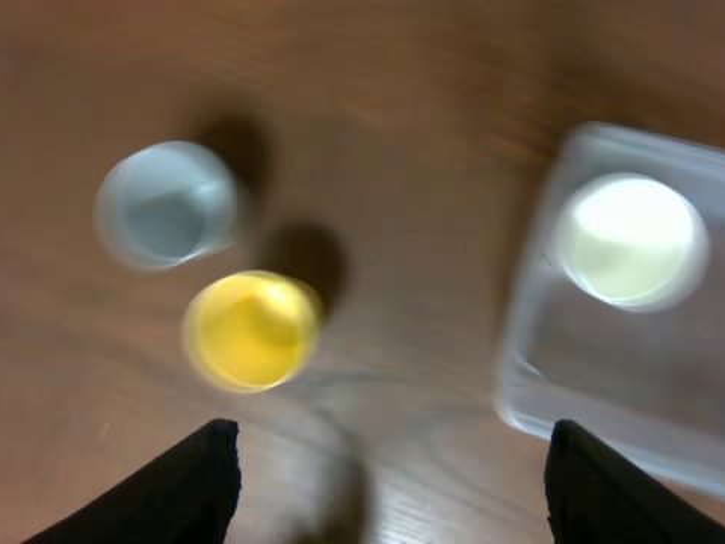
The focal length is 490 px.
Is a yellow cup visible? Return JSON. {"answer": true}
